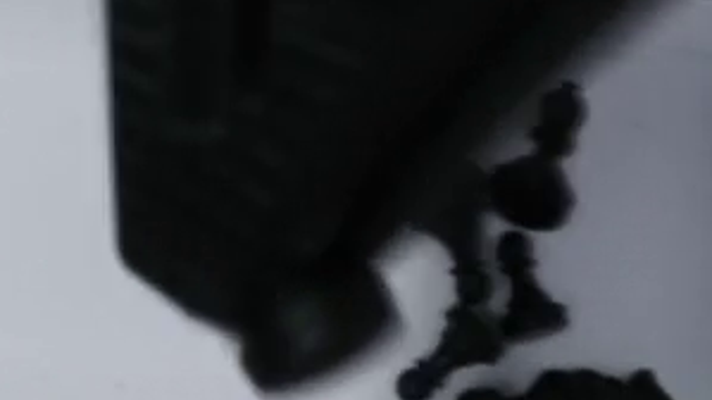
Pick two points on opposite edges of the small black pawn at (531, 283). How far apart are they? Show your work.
Real size ≈ 2.2 cm
Opposite edges: (529, 242), (535, 337)
Size in the image = √((535 − 529)² + (337 − 242)²) = 95 px
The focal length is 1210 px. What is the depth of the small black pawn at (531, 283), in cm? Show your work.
Distance from the camera = focal length × real size ÷ size in the image = 1210 × 2.2 ÷ 95 = 28.0 cm
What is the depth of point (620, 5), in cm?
10.2
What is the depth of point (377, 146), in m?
0.096
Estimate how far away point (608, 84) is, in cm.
28.8
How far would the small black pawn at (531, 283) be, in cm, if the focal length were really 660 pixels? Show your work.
Distance from the camera = focal length × real size ÷ size in the image = 660 × 2.2 ÷ 95 = 15.3 cm
